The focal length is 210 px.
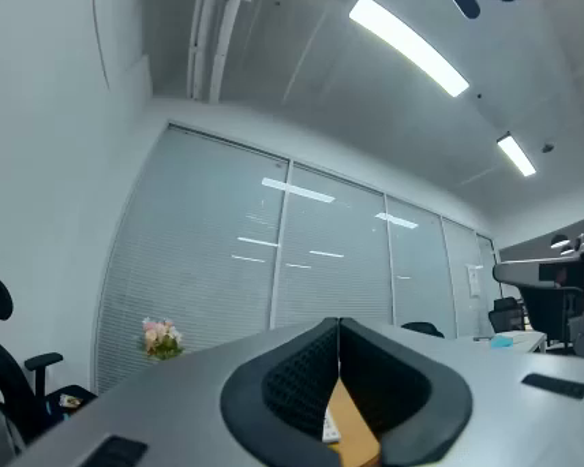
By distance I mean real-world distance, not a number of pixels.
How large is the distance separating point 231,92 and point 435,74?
6.232 ft

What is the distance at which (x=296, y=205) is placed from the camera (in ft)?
5.56

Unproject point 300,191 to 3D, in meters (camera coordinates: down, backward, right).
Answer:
(-0.357, -1.750, 0.070)

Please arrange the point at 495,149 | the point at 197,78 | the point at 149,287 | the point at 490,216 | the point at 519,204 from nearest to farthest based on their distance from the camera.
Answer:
1. the point at 149,287
2. the point at 197,78
3. the point at 495,149
4. the point at 519,204
5. the point at 490,216

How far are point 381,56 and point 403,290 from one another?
2.61 m

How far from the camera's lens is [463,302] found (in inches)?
81.07

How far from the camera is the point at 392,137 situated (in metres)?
2.56

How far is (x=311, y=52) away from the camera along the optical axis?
184.6 cm

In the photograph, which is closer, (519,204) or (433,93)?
(433,93)

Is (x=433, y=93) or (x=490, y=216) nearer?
(x=433, y=93)

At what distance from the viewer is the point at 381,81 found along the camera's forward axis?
1.98 meters

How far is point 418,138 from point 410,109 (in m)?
0.57

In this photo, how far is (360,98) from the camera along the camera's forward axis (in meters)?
2.26

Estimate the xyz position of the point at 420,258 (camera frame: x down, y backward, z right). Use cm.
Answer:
(30.4, -200.6, 142.6)

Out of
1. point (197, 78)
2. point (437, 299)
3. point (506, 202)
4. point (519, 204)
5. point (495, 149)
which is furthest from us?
point (506, 202)

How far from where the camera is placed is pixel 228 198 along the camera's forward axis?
1.53 meters

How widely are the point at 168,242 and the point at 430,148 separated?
11.959 feet

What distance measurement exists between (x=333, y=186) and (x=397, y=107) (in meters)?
1.64

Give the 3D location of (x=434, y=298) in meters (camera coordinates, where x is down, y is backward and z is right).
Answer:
(0.759, -1.894, 1.550)

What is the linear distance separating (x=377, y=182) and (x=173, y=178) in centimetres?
195.9

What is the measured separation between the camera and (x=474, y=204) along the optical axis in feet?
9.81

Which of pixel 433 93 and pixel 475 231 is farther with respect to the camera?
pixel 475 231

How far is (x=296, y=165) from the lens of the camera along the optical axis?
182.2 centimetres
